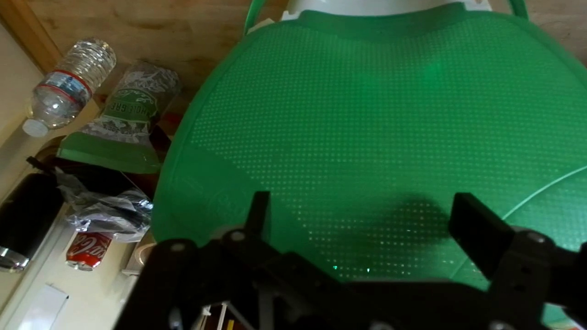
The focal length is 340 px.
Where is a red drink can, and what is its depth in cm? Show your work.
Position in the image: (90, 243)
Edge pixels: (72, 242), (102, 258)
Size in the image = sqrt((102 - 72)^2 + (258 - 242)^2) = 34 px
True size ≈ 6.5 cm
Depth = focal length * true size / size in the image = 340 * 6.5 / 34 = 65.0 cm
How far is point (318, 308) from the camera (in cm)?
7.7
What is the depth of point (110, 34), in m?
0.563
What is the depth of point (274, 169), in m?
0.187
